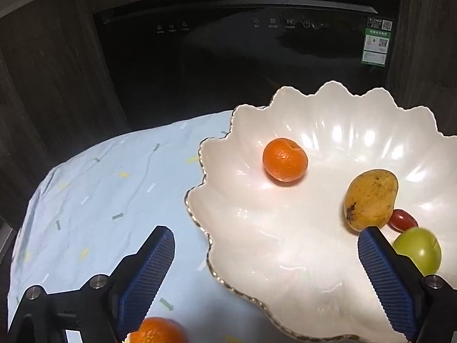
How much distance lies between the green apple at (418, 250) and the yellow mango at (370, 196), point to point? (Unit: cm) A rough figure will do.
That's roughly 7 centimeters.
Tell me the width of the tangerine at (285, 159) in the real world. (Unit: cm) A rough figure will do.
Best guess: 5 centimeters.
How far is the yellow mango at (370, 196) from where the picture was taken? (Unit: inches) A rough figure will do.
About 8 inches from the camera.
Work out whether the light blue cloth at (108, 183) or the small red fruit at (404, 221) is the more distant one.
the light blue cloth
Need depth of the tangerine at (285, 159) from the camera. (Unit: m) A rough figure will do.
About 0.25 meters from the camera.
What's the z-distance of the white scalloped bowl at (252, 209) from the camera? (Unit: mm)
About 245 millimeters.
